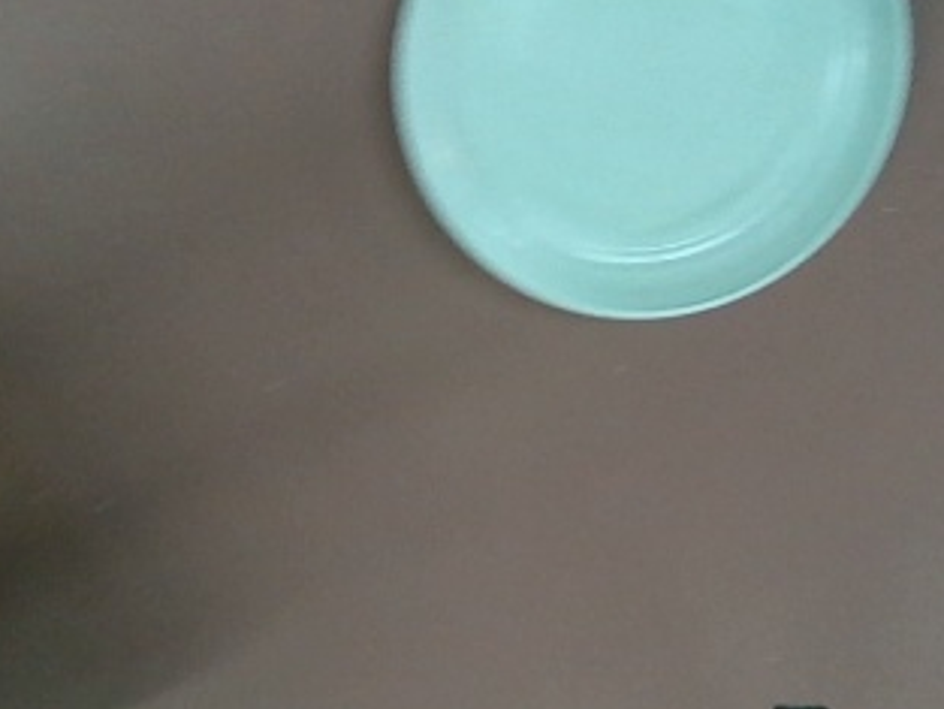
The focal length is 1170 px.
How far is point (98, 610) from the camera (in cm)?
53.7
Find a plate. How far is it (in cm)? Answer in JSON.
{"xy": [655, 49], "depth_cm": 46.4}
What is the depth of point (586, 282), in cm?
48.8
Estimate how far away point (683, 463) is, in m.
0.54
